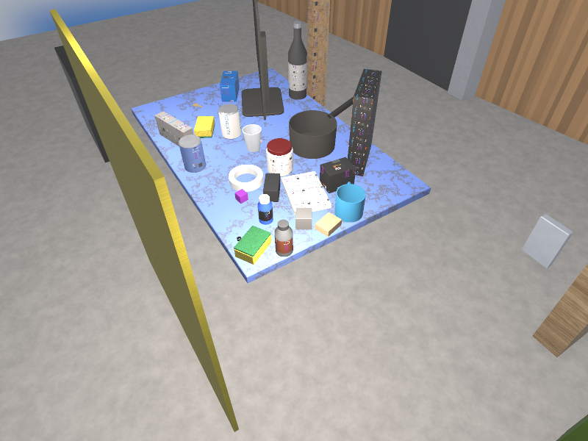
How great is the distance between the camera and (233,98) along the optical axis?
1756mm

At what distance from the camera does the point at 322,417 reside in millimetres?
1732

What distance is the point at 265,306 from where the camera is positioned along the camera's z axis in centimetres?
211.8

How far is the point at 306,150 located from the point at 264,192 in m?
0.263

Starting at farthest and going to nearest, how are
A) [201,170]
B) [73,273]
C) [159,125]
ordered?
[73,273] > [159,125] > [201,170]

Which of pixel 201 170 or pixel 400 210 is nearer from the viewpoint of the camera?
pixel 201 170

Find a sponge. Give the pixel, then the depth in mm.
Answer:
[204,126], 1570 mm

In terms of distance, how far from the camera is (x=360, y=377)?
185.1 centimetres

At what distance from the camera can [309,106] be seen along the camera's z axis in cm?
173.7

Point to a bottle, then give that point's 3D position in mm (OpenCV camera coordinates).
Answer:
[284, 239], at (-26, 50, 1113)

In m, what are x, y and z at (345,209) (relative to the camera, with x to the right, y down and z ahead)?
(0.149, -0.033, 1.224)

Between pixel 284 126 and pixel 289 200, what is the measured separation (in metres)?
0.430

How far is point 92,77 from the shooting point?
1.054 m

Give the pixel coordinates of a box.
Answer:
(272, 186)

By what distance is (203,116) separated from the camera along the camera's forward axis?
162.1 cm

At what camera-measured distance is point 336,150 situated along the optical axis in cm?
151.7

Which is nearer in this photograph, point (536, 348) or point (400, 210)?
point (536, 348)

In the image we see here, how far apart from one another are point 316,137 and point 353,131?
15.9cm

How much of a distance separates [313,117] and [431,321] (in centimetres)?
117.1

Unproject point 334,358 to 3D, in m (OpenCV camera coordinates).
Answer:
(0.183, 0.630, 1.916)
